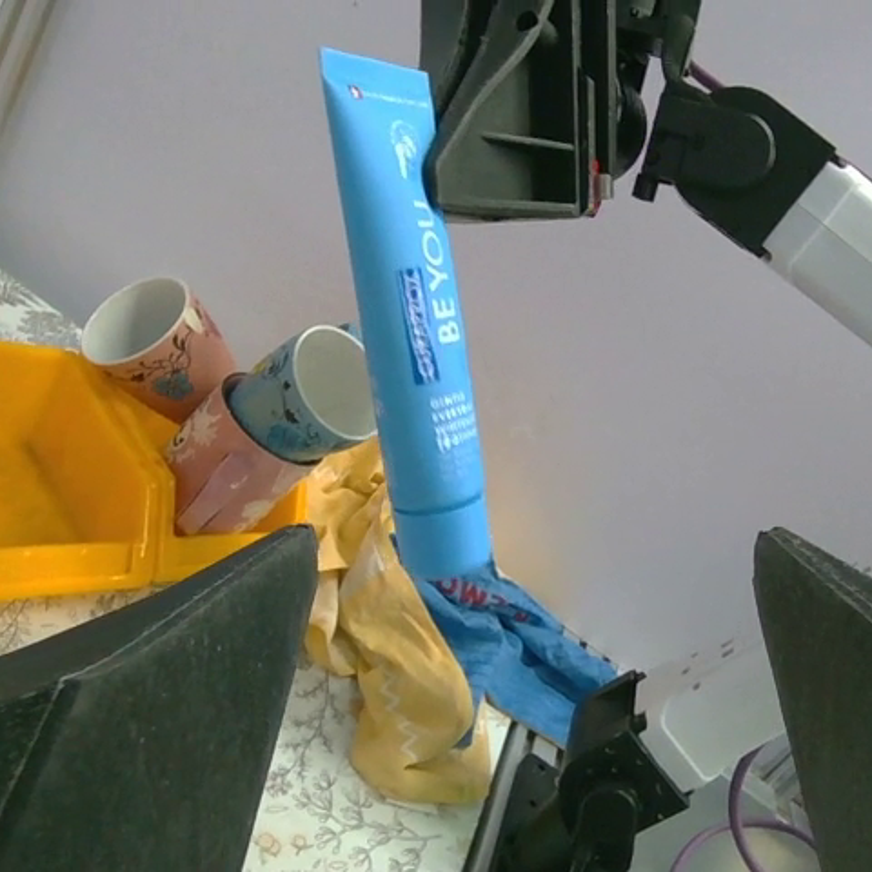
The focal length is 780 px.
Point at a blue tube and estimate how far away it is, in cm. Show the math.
Location: (376, 91)
Opposite edges: (372, 60), (450, 576)
Apparent span = √((450 - 372)² + (576 - 60)²) = 522 px
Physical span ≈ 14.8 cm
Depth = focal length · physical span / apparent span = 780 · 14.8 / 522 = 22.1 cm
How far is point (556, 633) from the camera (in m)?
0.727
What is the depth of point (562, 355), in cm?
74.9
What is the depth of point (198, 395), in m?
0.545
